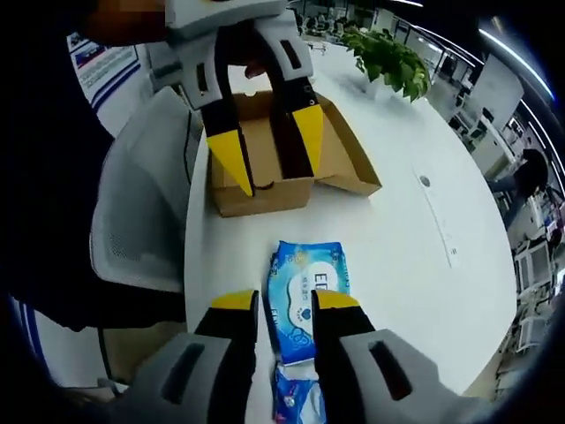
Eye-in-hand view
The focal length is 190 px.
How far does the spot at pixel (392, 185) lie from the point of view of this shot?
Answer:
approx. 15.4 inches
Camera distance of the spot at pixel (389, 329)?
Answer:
approx. 9.5 inches
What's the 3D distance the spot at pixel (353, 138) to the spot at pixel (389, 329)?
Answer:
approx. 16.3 inches
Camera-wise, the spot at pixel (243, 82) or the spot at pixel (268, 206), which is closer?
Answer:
the spot at pixel (268, 206)
